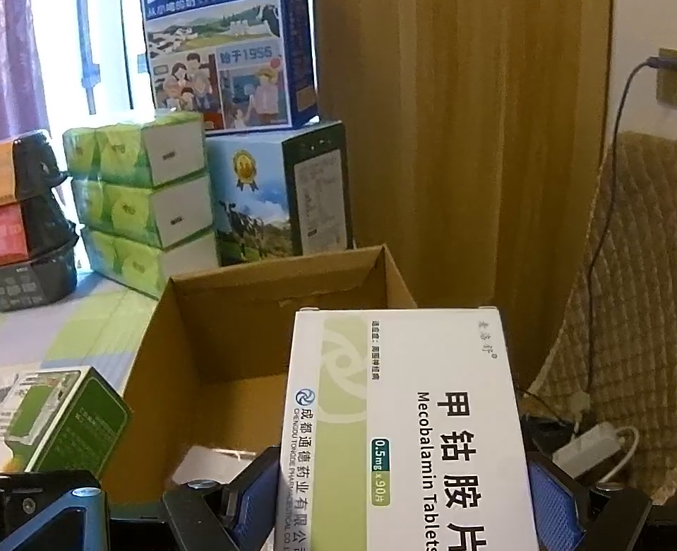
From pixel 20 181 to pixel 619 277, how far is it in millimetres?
916

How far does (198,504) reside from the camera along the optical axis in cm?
8.8

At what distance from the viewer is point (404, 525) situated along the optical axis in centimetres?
11.4

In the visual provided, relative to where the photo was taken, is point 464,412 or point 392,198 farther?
point 392,198

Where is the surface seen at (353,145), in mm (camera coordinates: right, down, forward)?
(20, -205, 824)

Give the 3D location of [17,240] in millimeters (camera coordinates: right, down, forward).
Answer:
(-490, -66, 701)

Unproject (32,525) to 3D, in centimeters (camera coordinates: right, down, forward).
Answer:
(-5.3, 3.9, 7.1)

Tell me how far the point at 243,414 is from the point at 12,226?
49.6cm

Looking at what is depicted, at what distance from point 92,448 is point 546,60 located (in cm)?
86.1

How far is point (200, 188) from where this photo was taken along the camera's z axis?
696mm

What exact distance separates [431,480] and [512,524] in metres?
0.023

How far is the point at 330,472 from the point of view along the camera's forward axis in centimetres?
12.6

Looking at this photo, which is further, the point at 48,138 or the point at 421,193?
the point at 421,193

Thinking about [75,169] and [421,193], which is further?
[421,193]

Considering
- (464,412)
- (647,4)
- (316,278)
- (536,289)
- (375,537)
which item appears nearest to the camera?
(375,537)

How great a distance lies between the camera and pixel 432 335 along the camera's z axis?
156 millimetres

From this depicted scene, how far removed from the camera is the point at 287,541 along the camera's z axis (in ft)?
0.371

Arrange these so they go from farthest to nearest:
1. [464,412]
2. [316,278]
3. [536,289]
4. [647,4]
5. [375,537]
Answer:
[536,289]
[647,4]
[316,278]
[464,412]
[375,537]

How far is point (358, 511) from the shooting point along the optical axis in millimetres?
118

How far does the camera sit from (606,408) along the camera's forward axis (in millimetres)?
765

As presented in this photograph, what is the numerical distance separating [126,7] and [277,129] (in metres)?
1.337

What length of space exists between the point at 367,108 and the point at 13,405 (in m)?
0.708

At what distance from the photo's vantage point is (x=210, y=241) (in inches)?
28.80
